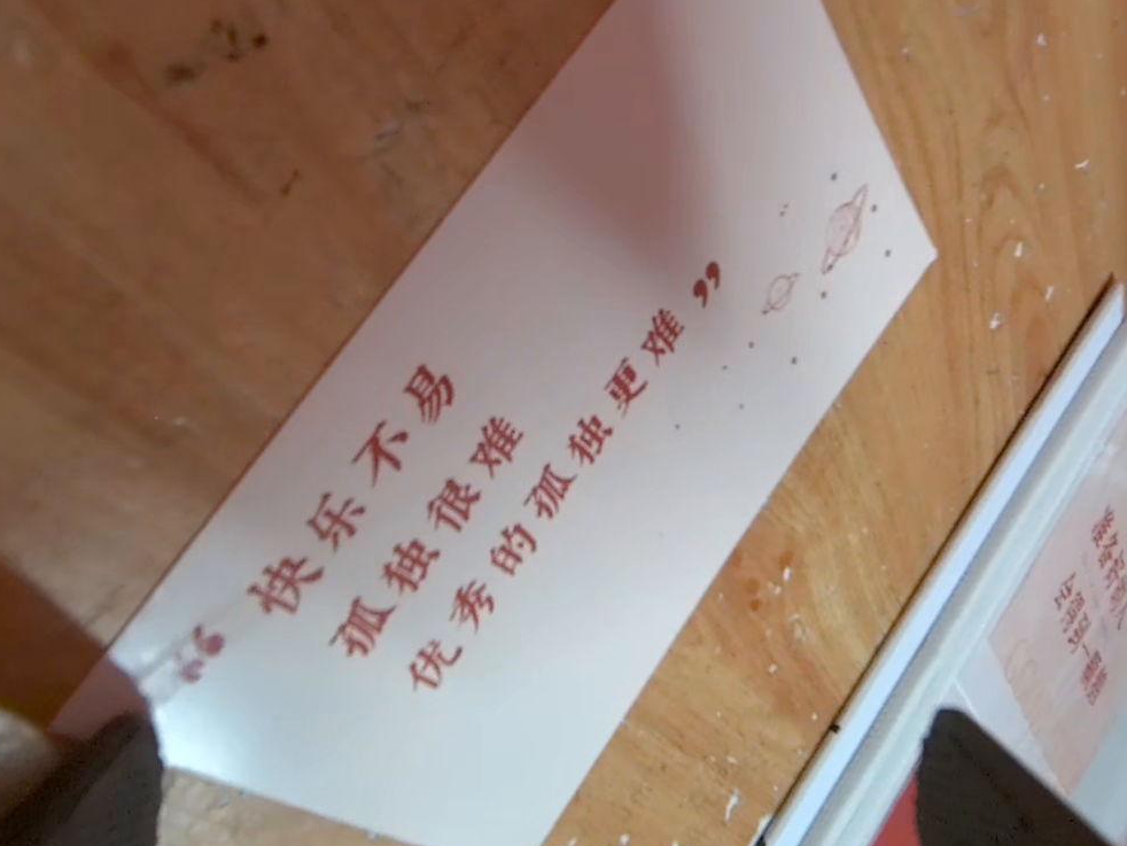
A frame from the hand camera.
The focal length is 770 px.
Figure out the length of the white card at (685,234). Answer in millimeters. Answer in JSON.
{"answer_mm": 141}
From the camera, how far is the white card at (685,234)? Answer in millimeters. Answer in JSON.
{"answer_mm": 124}
